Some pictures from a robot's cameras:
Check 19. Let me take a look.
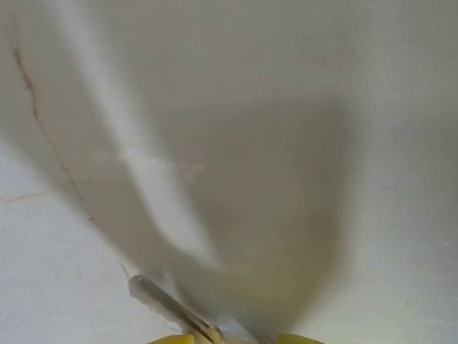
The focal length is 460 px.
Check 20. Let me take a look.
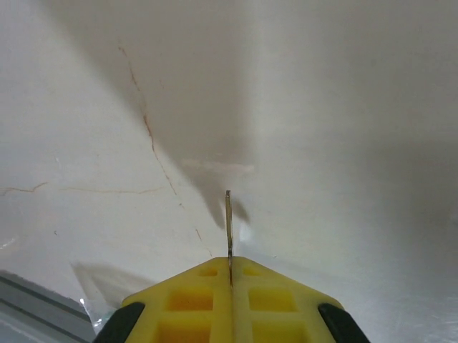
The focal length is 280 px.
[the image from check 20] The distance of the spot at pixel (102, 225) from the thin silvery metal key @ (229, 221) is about 3 inches.
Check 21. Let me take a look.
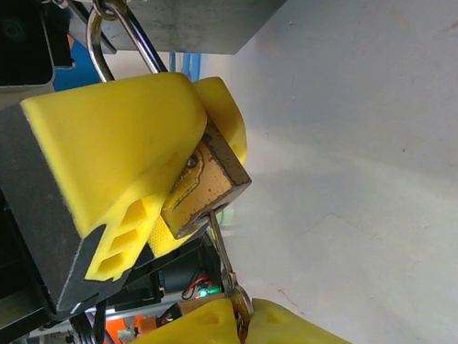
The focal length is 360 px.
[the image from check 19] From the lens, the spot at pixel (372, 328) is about 3 inches away.
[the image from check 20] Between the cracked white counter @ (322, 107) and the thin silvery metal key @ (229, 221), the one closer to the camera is the cracked white counter.
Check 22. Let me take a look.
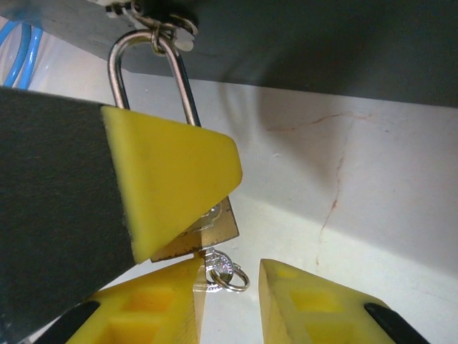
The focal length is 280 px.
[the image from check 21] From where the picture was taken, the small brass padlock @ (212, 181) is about 3 inches away.
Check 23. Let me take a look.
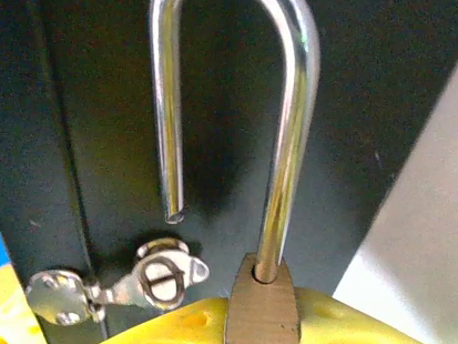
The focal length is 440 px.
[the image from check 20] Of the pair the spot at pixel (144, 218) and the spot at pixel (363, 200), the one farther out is the spot at pixel (144, 218).
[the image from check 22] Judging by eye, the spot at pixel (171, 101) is 7 inches from the camera.
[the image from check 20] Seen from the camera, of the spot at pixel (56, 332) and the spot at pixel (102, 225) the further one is the spot at pixel (56, 332).
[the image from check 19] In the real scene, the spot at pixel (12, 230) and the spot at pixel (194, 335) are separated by 2 inches, point to point.
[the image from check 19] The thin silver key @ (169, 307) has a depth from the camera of 4 inches.
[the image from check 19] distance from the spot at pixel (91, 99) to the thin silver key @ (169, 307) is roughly 2 inches
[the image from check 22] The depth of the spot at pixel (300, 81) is 4 inches.
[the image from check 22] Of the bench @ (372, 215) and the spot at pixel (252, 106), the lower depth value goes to the bench @ (372, 215).
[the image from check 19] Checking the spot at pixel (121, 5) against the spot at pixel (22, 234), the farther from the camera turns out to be the spot at pixel (22, 234).
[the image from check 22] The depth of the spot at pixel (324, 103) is 4 inches.
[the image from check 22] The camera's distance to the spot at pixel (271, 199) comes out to 5 inches.
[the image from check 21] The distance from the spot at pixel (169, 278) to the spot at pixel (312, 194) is 13 inches.
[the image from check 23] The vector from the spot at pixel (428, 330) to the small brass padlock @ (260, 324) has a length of 2 inches.
